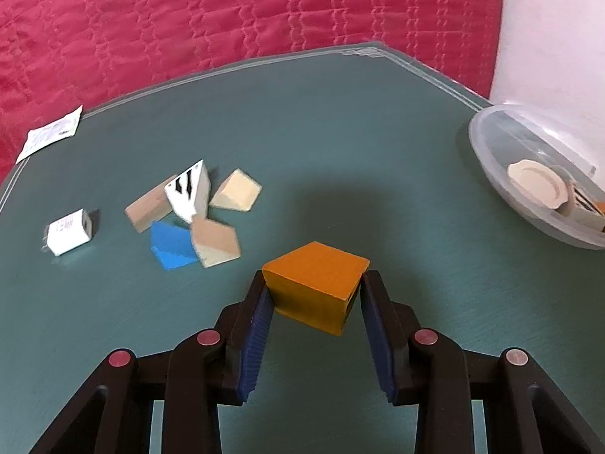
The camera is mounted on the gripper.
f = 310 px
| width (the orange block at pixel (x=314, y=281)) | 0.032 m |
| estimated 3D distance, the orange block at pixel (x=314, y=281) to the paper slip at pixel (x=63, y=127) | 0.576 m |
